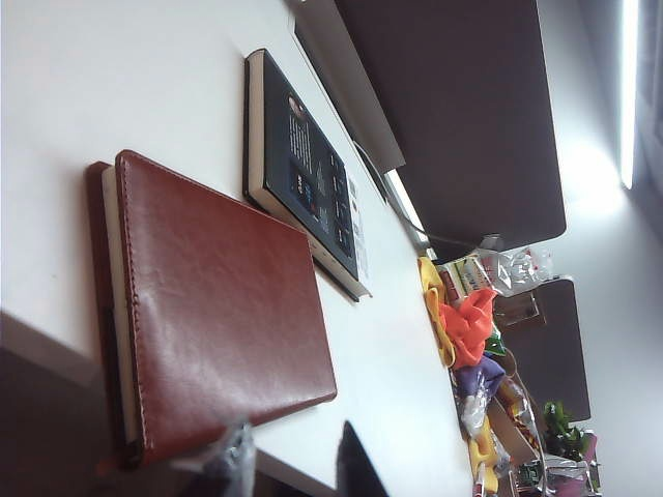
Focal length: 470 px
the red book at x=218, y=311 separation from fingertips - 18 centimeters
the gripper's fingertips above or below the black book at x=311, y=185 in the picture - below
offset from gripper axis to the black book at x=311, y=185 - left by 2 centimeters / down by 9 centimeters
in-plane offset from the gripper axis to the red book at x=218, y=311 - left by 6 centimeters / down by 8 centimeters
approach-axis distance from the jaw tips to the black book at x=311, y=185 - 38 centimeters
